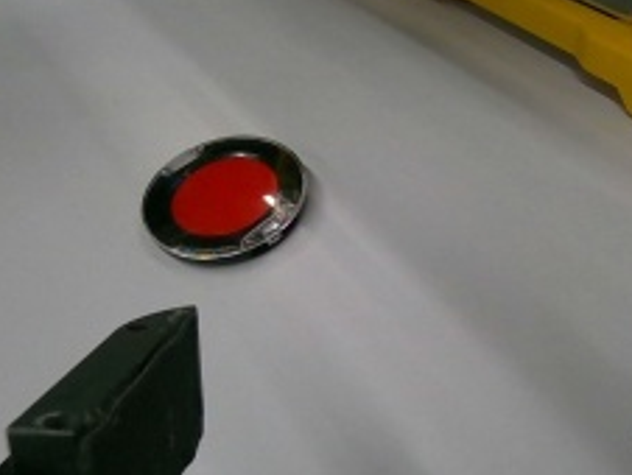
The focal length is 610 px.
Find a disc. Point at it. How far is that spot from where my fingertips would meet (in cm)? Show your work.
Where the fingertips would meet: at (413, 331), depth ~ 11.2 cm
Disc: at (225, 196), depth ~ 22.9 cm
Ahead = object depth - fingertip depth = 22.9 - 11.2 = 11.7 cm
Right of the fingertips ~ -6.2 cm
Down from the fingertips ~ -4.4 cm
Straight-line distance = sqrt(ahead**2 + right**2 + down**2) = sqrt(11.7**2 + (-6.2)**2 + (-4.4)**2) = 14.0 cm
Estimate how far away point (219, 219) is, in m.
0.222
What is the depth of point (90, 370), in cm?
7.4
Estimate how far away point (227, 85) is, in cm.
28.1
